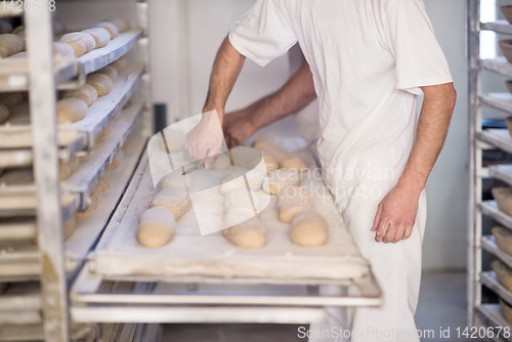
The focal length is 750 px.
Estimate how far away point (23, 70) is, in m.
1.590
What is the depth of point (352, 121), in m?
2.139
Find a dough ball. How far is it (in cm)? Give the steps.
Pixel: (245, 230)
Edge pixels: (224, 218), (265, 243)
Apparent span = √((265 − 224)² + (243 − 218)²) = 48 px
Physical span ≈ 11.4 cm
Distance from the camera = focal length × physical span ÷ apparent span = 750 × 11.4 ÷ 48 = 178.1 cm
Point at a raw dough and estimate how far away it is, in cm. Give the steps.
Pixel: (240, 181)
Edge pixels: (219, 187), (264, 176)
Apparent span = √((264 − 219)² + (187 − 176)²) = 46 px
Physical span ≈ 13.5 cm
Distance from the camera = focal length × physical span ÷ apparent span = 750 × 13.5 ÷ 46 = 220.1 cm
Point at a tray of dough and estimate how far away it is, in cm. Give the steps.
Pixel: (222, 251)
Edge pixels: (101, 239), (357, 249)
Apparent span = √((357 − 101)² + (249 − 239)²) = 256 px
Physical span ≈ 58.6 cm
Distance from the camera = focal length × physical span ÷ apparent span = 750 × 58.6 ÷ 256 = 171.7 cm
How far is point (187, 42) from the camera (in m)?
3.108
